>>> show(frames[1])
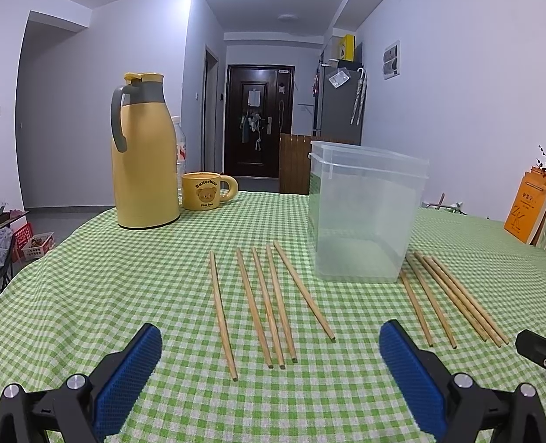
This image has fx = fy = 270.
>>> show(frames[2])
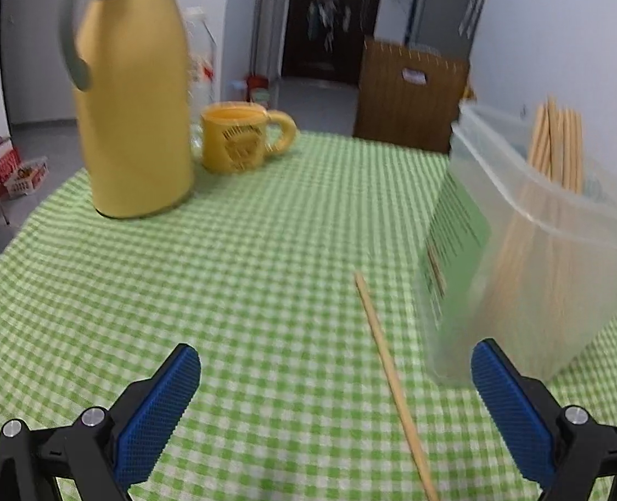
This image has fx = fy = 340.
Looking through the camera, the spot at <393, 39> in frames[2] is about 378.3 cm away.
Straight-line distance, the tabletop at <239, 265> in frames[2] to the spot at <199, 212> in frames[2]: 10.4 cm.
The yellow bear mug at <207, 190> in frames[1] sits 61.4 cm from the camera.
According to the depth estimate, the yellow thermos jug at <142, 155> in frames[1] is 45.8 cm from the camera.
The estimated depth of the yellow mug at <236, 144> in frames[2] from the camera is 42.8 cm.
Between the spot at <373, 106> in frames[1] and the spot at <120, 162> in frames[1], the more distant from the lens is the spot at <373, 106> in frames[1].
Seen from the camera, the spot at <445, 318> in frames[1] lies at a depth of 27.9 cm.
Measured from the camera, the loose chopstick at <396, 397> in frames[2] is 22.1 cm away.
